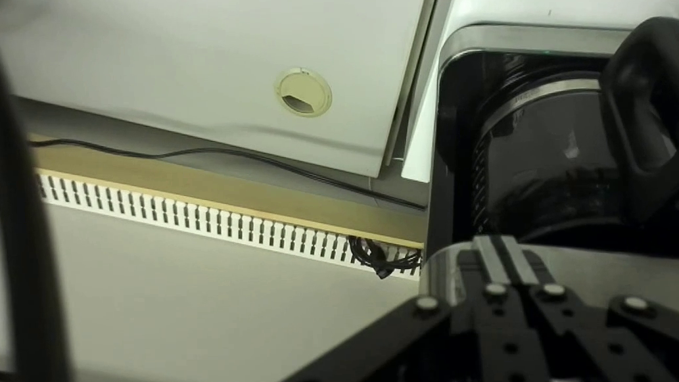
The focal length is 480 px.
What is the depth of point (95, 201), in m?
0.60
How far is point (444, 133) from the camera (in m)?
0.39
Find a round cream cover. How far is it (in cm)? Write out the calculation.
Location: (305, 87)
Endpoints: (284, 73), (324, 113)
Span in the image = sqrt((324 - 284)^2 + (113 - 73)^2) = 57 px
True span ≈ 7.0 cm
Distance = focal length * true span / span in the image = 480 * 7.0 / 57 = 58.9 cm
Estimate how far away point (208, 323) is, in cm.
56.1
